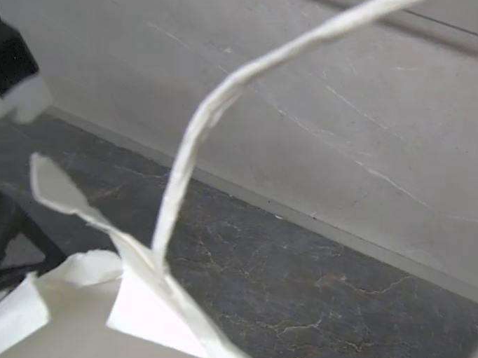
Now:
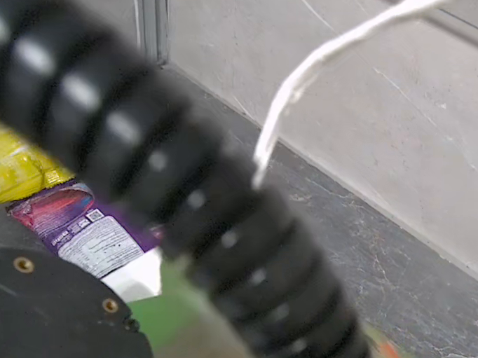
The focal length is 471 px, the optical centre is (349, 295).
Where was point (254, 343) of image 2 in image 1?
moved
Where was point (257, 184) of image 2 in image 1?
moved
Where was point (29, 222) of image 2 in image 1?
out of view
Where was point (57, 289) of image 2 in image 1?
moved
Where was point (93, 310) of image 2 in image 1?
moved
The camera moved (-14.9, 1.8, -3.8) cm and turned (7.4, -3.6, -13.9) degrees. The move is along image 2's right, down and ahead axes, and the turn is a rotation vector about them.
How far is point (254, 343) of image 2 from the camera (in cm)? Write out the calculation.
In image 1: it moved, so can't triangulate
Estimated depth: about 5.5 cm
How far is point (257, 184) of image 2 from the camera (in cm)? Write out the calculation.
In image 1: it moved, so can't triangulate
Estimated depth: about 5.2 cm
